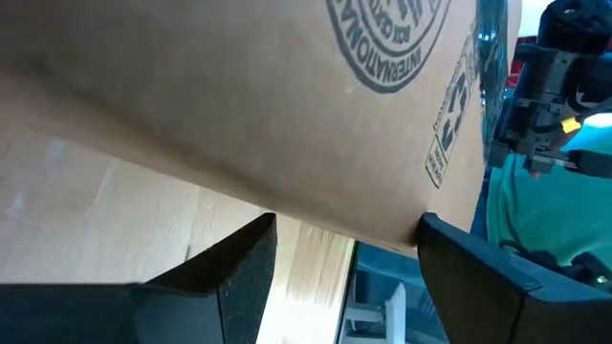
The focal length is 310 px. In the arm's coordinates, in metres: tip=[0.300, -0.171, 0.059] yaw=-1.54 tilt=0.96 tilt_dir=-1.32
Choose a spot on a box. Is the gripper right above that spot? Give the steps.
Box: pixel (240, 106)
Going straight down, the gripper lands at: (337, 228)
Error right in the image ≈ -0.055 m
Error up in the image ≈ 0.040 m
Image right, in the arm's axes = (cos(yaw), sin(yaw)) = (cos(-1.54), sin(-1.54)) = (0.031, -1.000)
Image up, in the arm's axes = (-sin(yaw), cos(yaw)) = (1.000, 0.031)
Move = error right * image right + error up * image up = -0.055 * (0.031, -1.000) + 0.040 * (1.000, 0.031) = (0.038, 0.056) m
Target = tip + move = (0.300, -0.171) + (0.038, 0.056) = (0.338, -0.115) m
Length of the move = sqrt(0.038^2 + 0.056^2) = 0.068 m
Lined up (within 0.02 m)? 0.068 >= 0.02, so no
